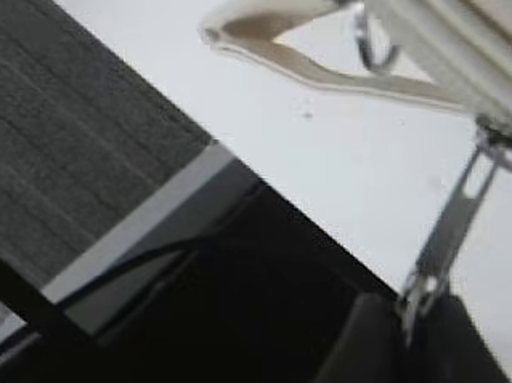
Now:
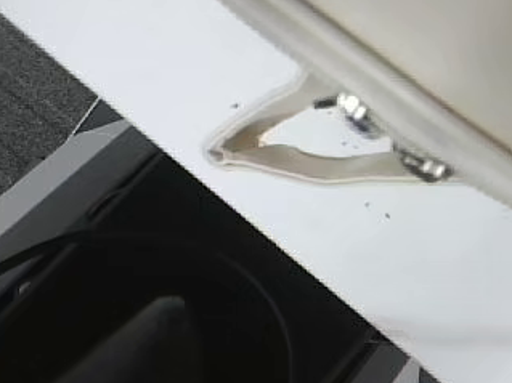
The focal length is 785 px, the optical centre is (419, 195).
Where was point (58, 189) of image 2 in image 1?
[192, 197]
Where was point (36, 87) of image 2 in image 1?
hidden
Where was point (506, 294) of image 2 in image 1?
out of view
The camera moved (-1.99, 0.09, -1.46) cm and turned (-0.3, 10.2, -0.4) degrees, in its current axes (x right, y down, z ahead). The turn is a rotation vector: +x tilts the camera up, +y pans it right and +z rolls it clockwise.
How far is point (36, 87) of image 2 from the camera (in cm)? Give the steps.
Same point in image 1: hidden, so can't triangulate
Depth ≈ 104.1 cm
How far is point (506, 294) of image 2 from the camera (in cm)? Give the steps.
Same point in image 1: out of view, so can't triangulate
Depth ≈ 28.1 cm
